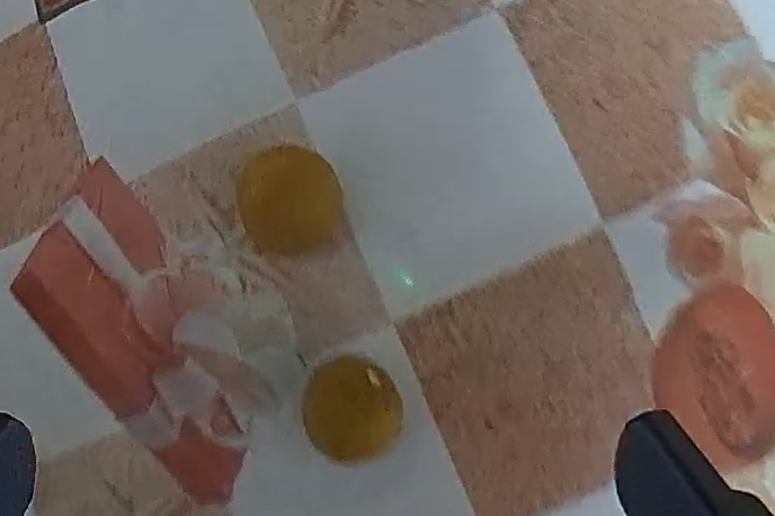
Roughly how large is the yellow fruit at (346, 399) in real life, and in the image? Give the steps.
Actual size ≈ 2.6 cm
Edges: (330, 360), (372, 458)
Size in pixels = sqrt((372 - 330)^2 + (458 - 360)^2) = 107 px
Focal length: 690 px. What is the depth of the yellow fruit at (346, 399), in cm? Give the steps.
Distance from the camera = focal length * actual size / size in pixels = 690 * 2.6 / 107 = 16.8 cm
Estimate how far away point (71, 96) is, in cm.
20.3
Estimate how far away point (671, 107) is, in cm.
16.9
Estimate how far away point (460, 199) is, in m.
0.181
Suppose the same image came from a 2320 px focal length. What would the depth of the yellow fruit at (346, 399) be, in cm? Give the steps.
Distance from the camera = focal length * actual size / size in pixels = 2320 * 2.6 / 107 = 56.4 cm
